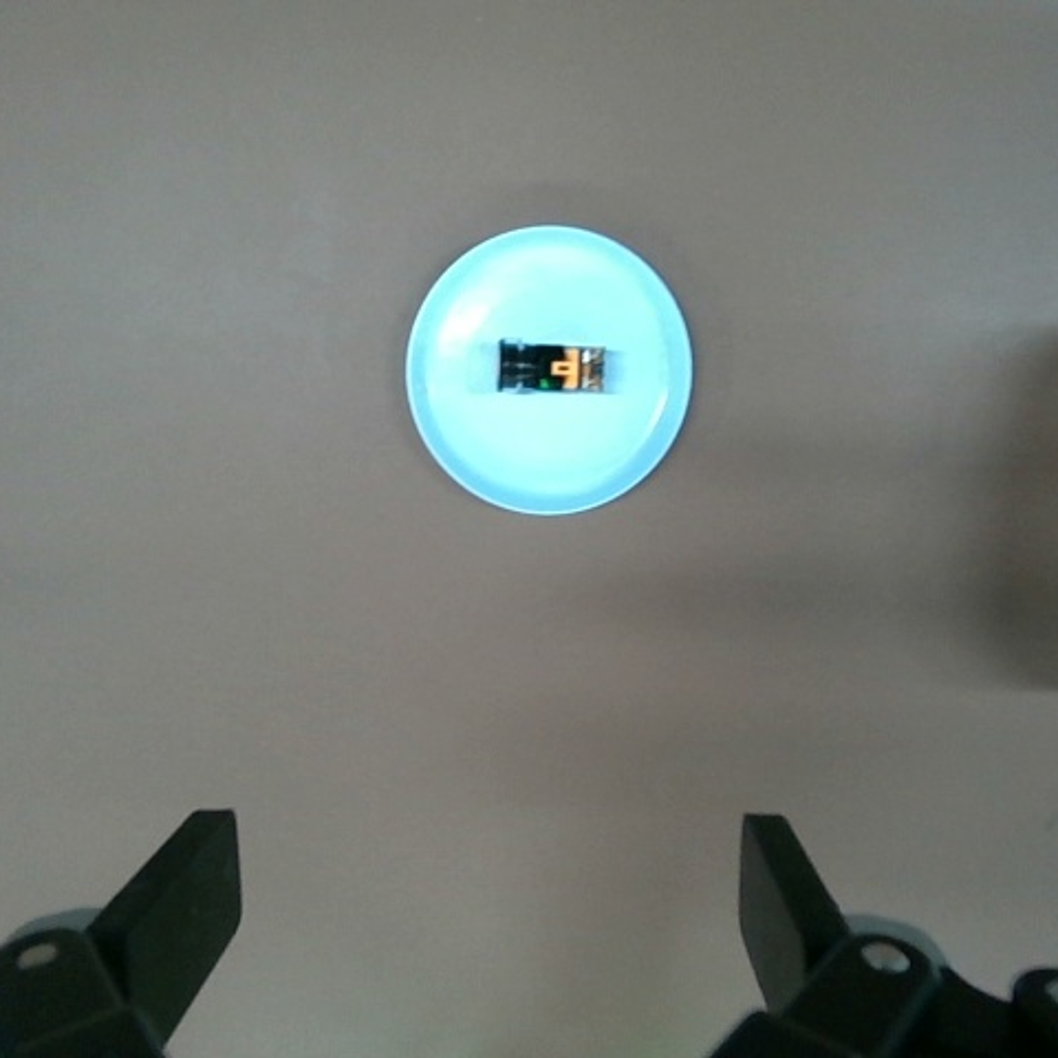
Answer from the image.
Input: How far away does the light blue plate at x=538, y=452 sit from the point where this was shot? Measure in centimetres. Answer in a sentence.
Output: The range from the camera to the light blue plate at x=538, y=452 is 58.1 centimetres.
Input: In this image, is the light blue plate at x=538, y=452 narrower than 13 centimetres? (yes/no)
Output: no
